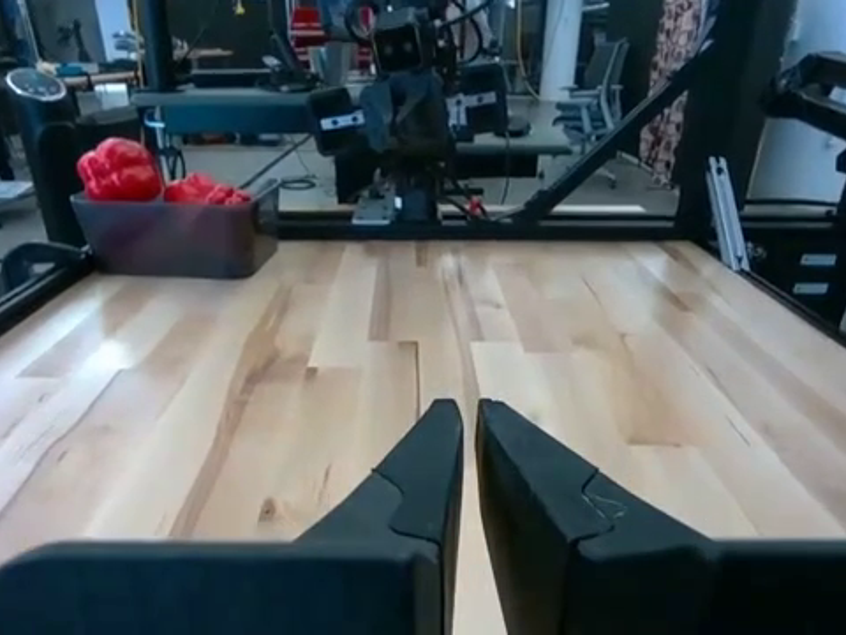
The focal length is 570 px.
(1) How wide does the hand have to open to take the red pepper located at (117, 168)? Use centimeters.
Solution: Around 7.6 centimeters.
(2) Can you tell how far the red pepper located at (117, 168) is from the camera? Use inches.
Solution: Around 22.6 inches.
